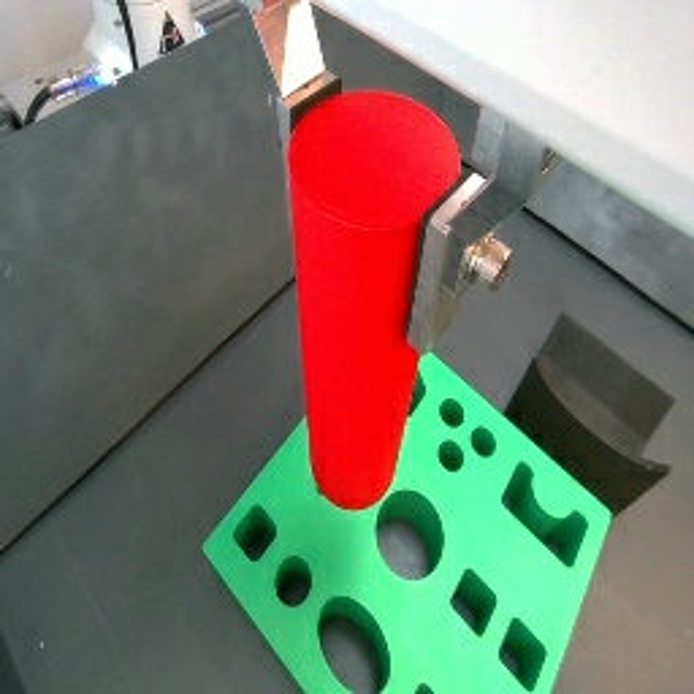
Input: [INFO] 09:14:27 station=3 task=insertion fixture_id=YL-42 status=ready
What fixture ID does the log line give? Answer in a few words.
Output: YL-42
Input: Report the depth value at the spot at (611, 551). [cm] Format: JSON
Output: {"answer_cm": 37.3}
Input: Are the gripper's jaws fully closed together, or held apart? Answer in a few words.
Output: Held apart, around an object
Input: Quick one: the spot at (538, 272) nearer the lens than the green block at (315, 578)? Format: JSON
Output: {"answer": false}
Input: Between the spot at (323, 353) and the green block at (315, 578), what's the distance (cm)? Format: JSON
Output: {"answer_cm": 19.8}
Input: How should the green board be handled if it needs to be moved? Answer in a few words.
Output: Grip it by its outer edges
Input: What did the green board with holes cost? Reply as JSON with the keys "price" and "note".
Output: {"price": null, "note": "The price can't be told from the photo."}
